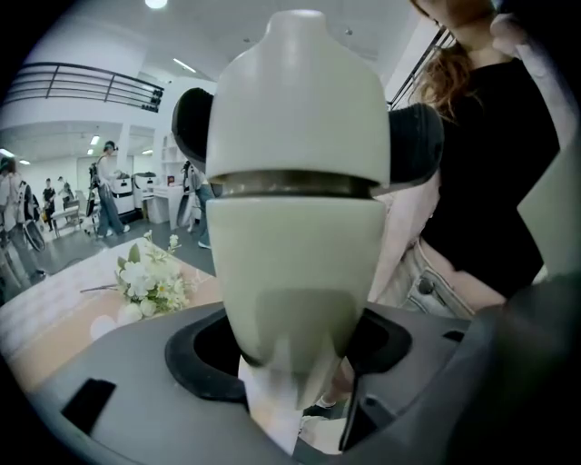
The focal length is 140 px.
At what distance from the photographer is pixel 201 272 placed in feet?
1.07

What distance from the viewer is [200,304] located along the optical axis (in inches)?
9.31

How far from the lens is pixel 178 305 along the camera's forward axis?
19.9cm

